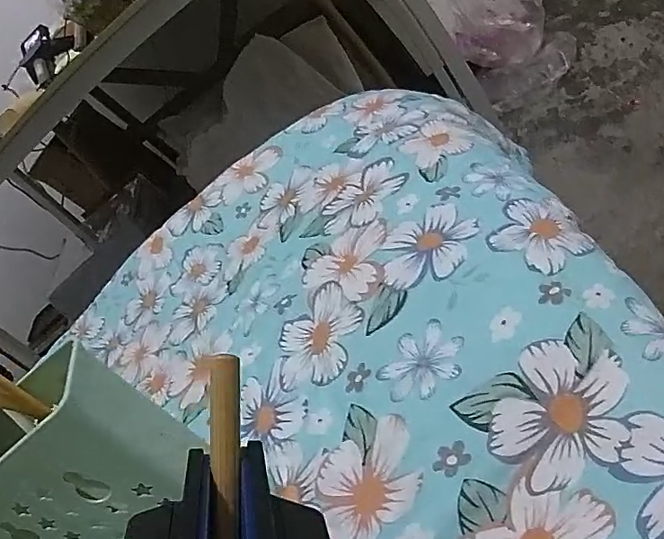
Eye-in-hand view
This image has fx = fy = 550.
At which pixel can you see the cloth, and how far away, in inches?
(542, 420), 8.9in
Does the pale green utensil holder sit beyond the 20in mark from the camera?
no
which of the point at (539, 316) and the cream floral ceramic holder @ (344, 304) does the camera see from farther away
cream floral ceramic holder not found
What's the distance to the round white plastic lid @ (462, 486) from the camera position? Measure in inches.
round white plastic lid not visible
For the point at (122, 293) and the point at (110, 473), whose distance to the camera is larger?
the point at (122, 293)
